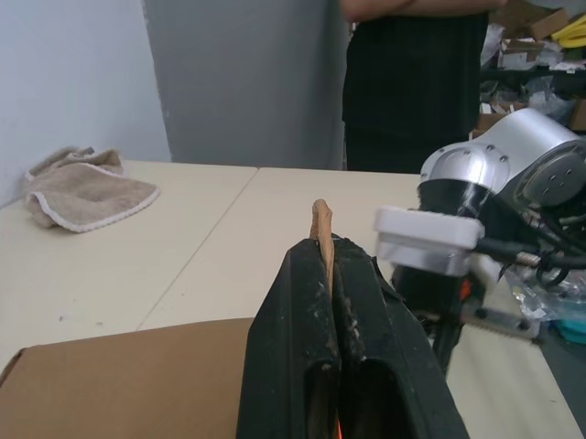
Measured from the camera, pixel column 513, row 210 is 241 mm away.
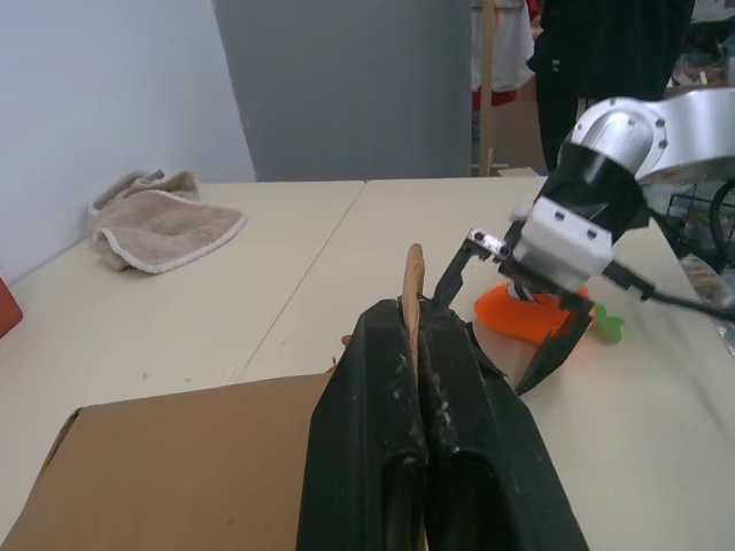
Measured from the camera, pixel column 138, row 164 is 725 mm away.
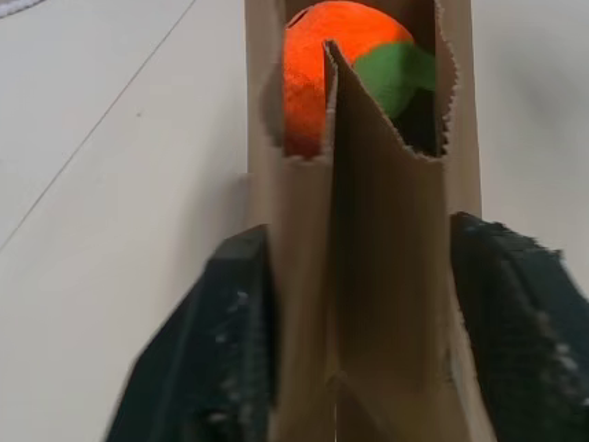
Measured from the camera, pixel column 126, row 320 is 226 mm away.
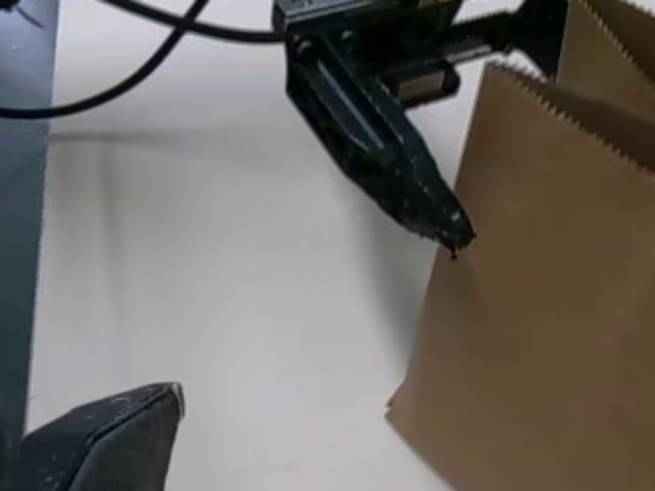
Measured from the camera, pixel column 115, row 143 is 382 mm away.
